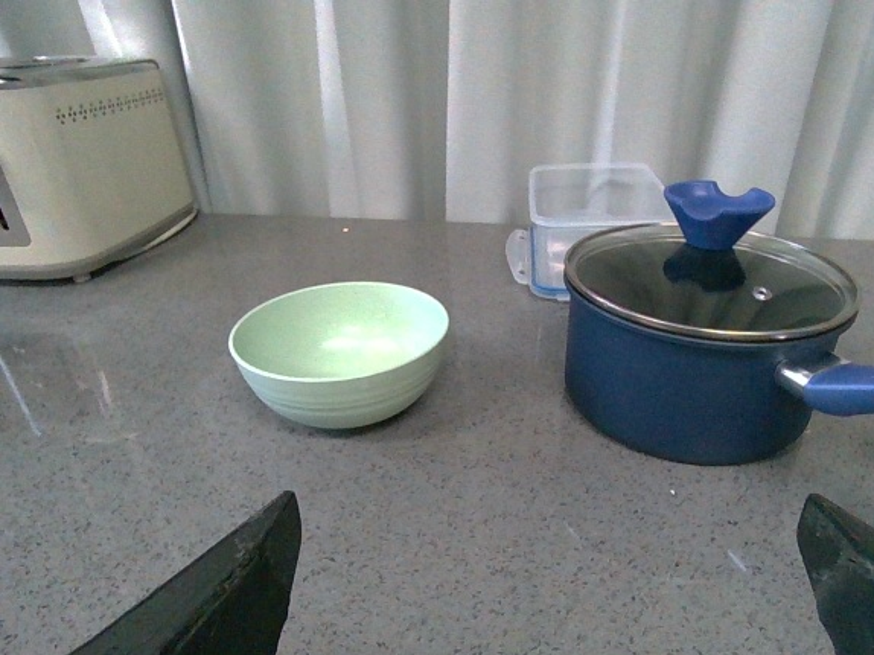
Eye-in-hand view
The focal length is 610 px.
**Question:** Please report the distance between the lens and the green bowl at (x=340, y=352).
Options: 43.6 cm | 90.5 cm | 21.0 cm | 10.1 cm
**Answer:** 43.6 cm

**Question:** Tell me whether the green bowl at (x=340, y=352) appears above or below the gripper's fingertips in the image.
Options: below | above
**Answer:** above

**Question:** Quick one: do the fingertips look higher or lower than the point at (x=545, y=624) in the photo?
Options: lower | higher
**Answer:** higher

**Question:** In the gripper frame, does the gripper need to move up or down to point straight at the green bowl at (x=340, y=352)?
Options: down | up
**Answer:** down

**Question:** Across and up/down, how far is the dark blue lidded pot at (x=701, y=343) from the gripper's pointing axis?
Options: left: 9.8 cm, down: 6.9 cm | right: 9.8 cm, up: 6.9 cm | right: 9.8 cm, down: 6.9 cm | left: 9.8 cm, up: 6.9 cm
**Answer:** right: 9.8 cm, down: 6.9 cm

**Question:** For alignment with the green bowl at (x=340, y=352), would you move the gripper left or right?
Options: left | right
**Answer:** left

